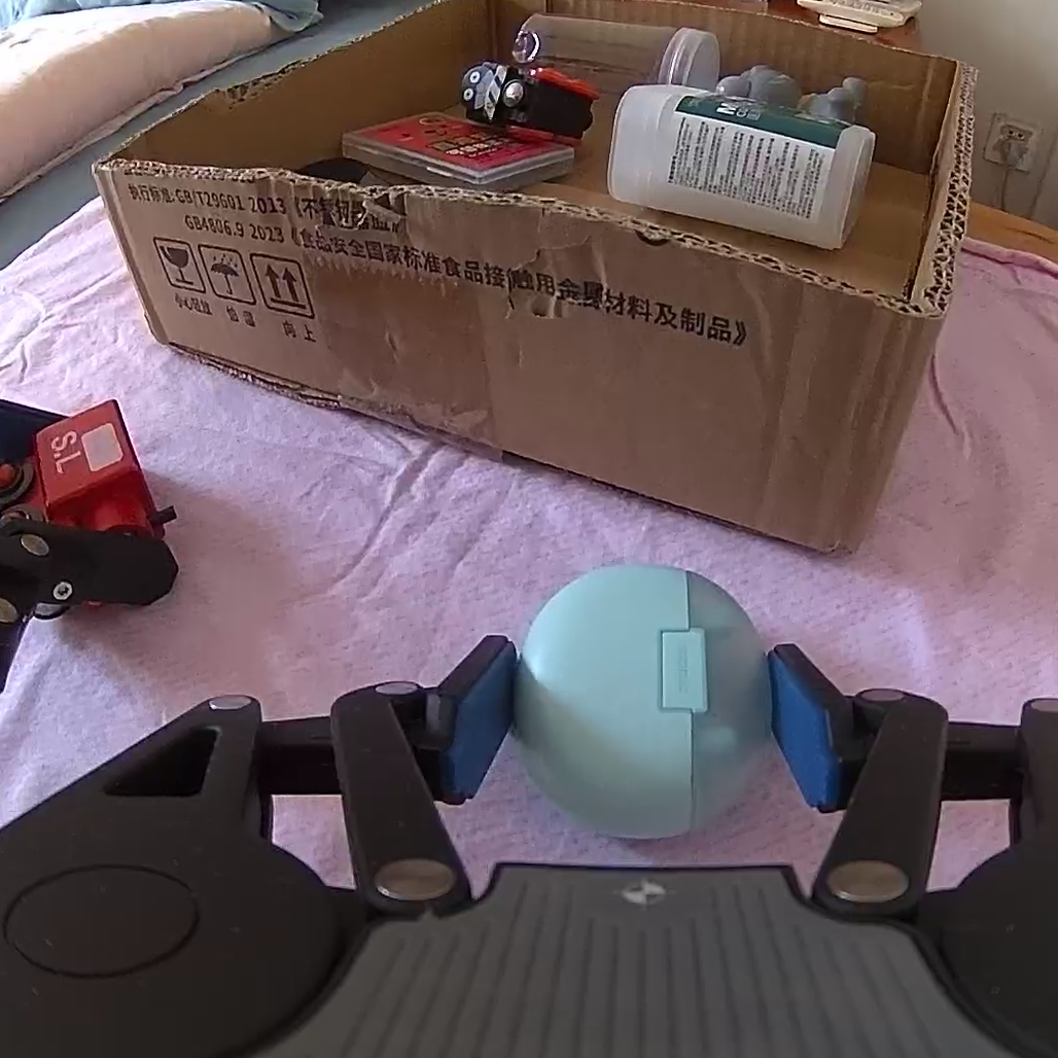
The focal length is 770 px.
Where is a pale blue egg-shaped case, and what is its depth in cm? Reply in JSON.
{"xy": [642, 715], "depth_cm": 11.5}
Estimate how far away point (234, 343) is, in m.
0.22
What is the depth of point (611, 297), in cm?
15.4
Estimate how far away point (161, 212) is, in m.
0.19
